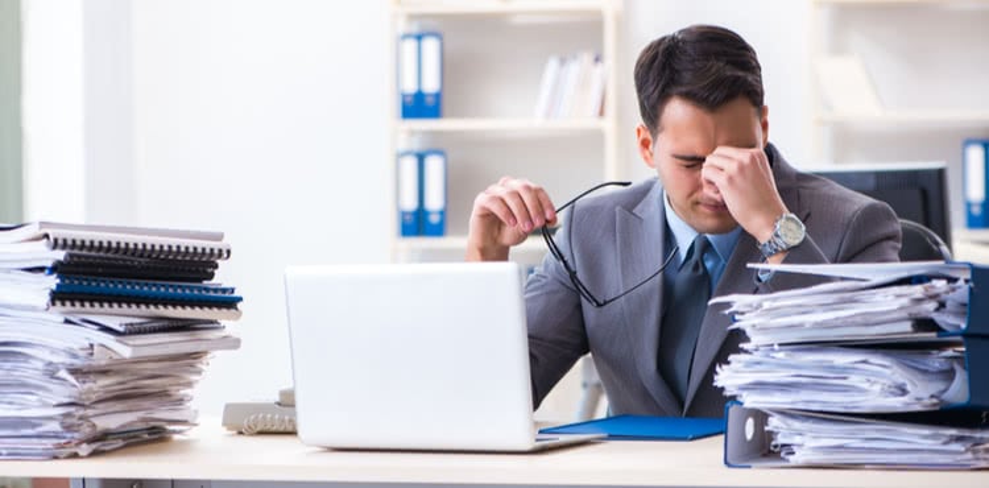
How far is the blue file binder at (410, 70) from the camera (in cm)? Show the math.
Edges: (409, 33), (408, 119)
Real size ≈ 28.9 cm
Size in the image = √((409 - 408)² + (119 - 33)²) = 86 px
Focal length ≈ 2160 px
Depth = focal length · real size / size in the image = 2160 · 28.9 / 86 = 725.9 cm
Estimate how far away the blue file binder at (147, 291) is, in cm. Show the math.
Edges: (54, 285), (239, 295)
Real size ≈ 33.0 cm
Size in the image = √((239 - 54)² + (295 - 285)²) = 185 px
Depth = focal length · real size / size in the image = 2160 · 33.0 / 185 = 385.3 cm
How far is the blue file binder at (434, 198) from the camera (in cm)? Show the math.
Edges: (433, 149), (433, 237)
Real size ≈ 29.3 cm
Size in the image = 237 - 149 = 88 px
Depth = focal length · real size / size in the image = 2160 · 29.3 / 88 = 719.2 cm
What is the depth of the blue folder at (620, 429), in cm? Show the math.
Edges: (540, 430), (724, 429)
Real size ≈ 33.3 cm
Size in the image = √((724 - 540)² + (430 - 429)²) = 184 px
Depth = focal length · real size / size in the image = 2160 · 33.3 / 184 = 390.9 cm
